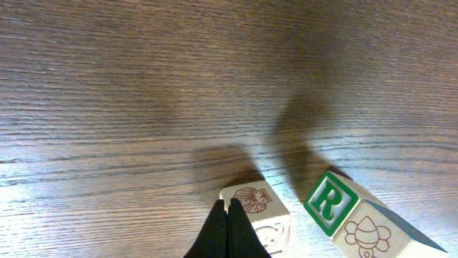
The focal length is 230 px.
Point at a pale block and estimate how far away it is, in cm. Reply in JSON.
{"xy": [268, 213], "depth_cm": 11.6}
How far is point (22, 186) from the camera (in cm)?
10.7
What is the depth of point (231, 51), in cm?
10.9
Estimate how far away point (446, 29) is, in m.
0.137
